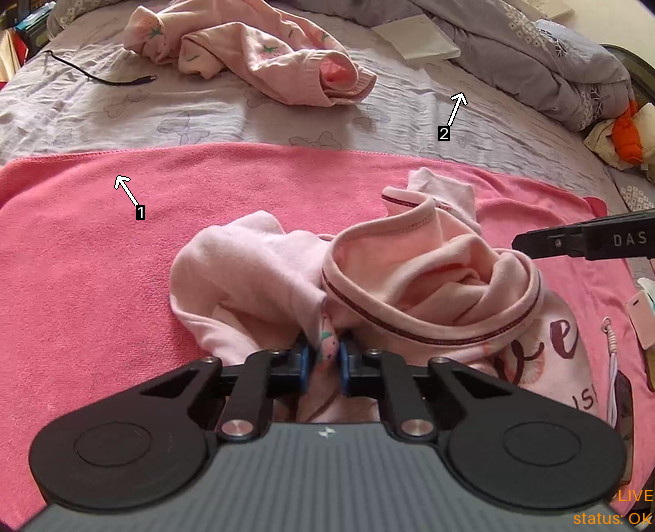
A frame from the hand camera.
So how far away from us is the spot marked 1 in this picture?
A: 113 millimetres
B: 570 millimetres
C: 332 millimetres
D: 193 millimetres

D

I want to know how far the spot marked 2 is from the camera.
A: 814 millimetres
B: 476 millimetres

B

